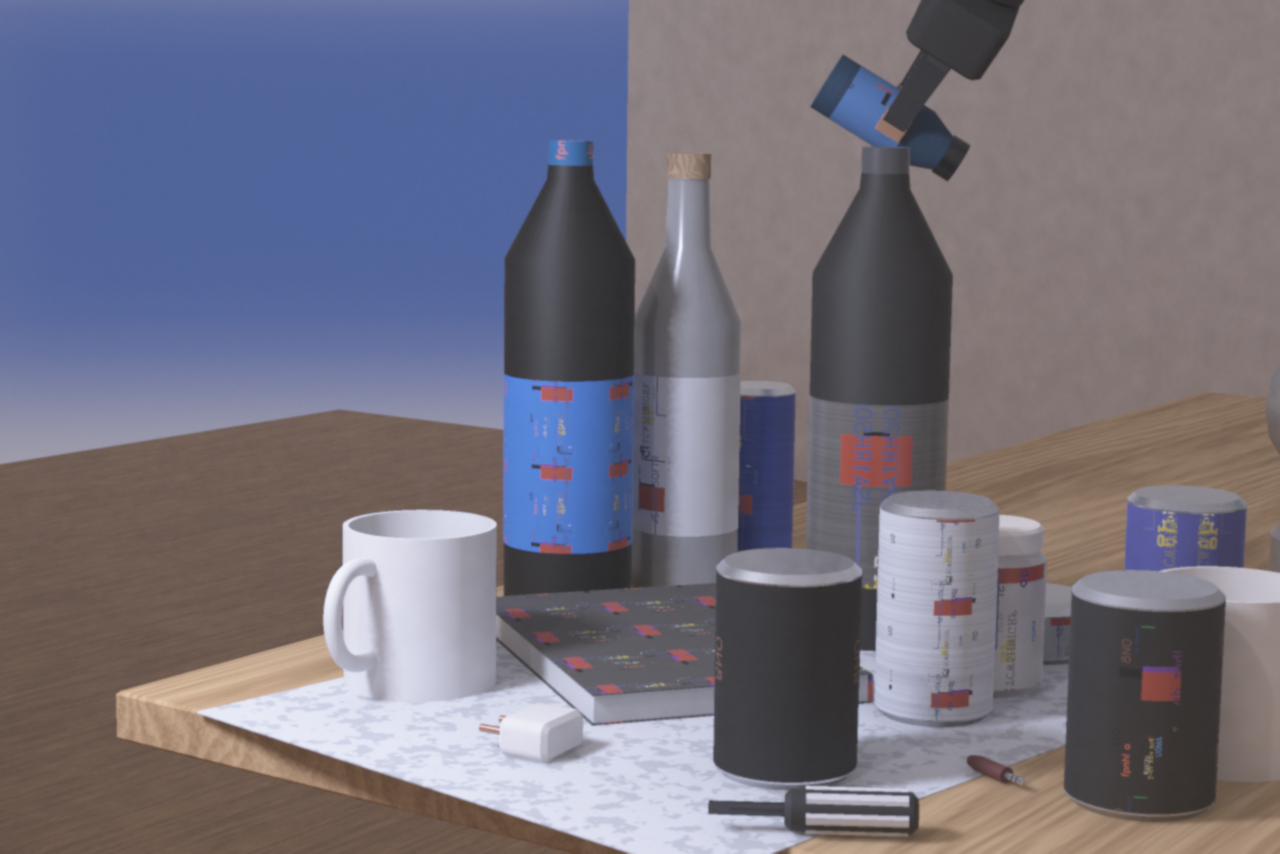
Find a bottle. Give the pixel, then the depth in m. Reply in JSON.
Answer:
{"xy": [568, 388], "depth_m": 1.506}

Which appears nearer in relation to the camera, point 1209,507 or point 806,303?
point 1209,507

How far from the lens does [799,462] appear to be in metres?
6.418

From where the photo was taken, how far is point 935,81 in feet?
5.012

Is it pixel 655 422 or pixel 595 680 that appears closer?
pixel 595 680

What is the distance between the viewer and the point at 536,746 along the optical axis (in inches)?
46.65

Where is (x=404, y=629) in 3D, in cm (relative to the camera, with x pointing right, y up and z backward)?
(-13.3, -11.4, -129.6)

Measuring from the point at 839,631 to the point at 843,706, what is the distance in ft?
0.130

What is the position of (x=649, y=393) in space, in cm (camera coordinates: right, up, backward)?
(0.7, 2.3, -157.5)

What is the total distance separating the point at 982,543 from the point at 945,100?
4.735 m

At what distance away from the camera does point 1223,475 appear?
209.7 cm

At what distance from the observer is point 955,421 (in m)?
5.930

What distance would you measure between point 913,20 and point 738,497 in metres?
0.369

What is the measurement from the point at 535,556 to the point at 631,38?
5.467 m

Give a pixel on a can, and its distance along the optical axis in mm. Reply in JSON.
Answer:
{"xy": [1144, 694], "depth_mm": 1096}

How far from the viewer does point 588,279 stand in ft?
4.911

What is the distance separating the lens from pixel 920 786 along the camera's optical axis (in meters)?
1.157

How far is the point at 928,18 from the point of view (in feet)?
4.856
